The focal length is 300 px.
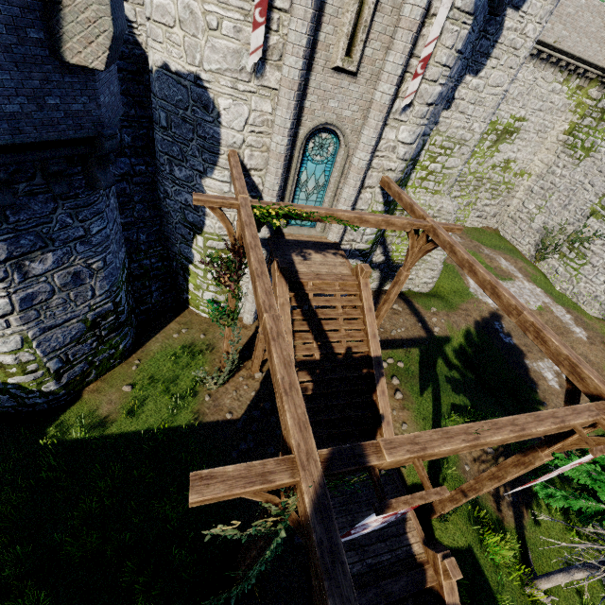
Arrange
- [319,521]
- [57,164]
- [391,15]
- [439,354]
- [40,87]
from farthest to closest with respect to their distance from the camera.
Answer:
[439,354] > [391,15] > [57,164] > [40,87] > [319,521]

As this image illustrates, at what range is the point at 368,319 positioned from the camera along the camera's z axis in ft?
33.3

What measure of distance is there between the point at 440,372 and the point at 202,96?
575 inches

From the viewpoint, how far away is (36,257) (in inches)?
288

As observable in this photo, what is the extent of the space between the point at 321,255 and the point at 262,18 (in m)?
6.86

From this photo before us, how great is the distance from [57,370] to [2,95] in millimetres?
7563

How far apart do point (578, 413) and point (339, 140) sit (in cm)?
970

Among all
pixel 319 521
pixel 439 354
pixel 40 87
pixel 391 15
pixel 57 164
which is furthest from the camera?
pixel 439 354

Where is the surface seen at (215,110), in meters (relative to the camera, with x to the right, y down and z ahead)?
(-2.60, -5.72, 8.99)

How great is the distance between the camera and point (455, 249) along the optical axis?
8.34m

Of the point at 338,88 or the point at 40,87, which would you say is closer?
the point at 40,87

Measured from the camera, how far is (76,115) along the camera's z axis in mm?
6141

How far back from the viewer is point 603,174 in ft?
75.2

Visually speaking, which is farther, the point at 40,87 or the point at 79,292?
the point at 79,292

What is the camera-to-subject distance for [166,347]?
13.0m

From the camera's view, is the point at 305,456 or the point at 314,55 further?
the point at 314,55

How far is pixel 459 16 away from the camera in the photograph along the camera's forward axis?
8.73 metres

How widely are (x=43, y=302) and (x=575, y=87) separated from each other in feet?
117

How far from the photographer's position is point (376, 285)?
18.9m

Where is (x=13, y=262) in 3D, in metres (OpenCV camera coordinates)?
(-6.63, -0.92, 6.95)

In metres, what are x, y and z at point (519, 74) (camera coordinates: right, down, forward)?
(15.48, -16.28, 21.58)

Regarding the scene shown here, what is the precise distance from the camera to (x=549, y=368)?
17.5m

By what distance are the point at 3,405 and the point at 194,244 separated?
26.2 feet
